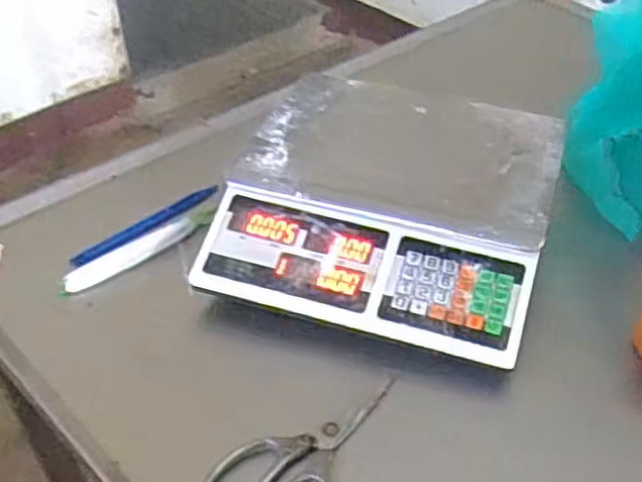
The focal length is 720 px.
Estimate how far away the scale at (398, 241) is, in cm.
75.7
